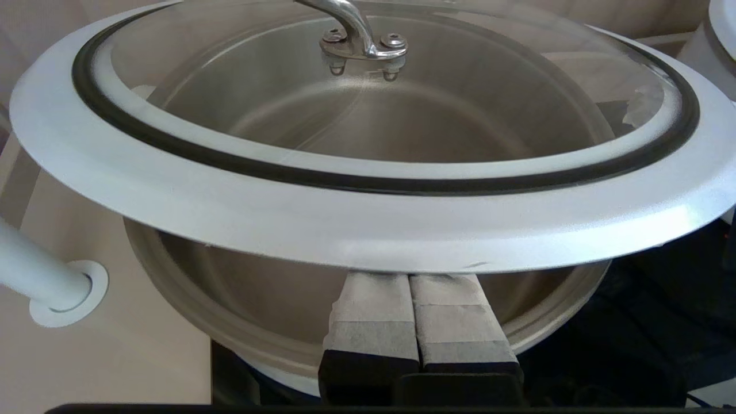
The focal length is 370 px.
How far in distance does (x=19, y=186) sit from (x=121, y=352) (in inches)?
8.34

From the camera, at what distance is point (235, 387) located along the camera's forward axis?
283 millimetres

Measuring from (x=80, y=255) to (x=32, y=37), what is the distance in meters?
0.226

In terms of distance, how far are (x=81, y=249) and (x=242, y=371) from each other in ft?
0.626

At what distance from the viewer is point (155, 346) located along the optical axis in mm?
290

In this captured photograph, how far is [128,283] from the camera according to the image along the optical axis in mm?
319

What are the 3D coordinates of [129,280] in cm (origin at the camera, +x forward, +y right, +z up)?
(32.0, -20.7, -5.8)

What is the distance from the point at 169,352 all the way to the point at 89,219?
6.53 inches

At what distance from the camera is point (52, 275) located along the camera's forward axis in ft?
0.912

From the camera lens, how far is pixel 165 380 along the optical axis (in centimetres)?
27.7

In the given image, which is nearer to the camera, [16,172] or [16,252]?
[16,252]

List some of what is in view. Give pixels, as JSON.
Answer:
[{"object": "pot", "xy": [190, 299]}, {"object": "lid", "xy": [368, 225]}]

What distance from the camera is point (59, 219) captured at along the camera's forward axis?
352 millimetres

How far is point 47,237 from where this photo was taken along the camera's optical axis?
0.341 m

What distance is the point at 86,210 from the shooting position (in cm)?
35.9

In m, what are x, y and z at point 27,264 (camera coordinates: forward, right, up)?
(0.258, -0.238, -0.036)

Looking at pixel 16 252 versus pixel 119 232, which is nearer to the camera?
pixel 16 252
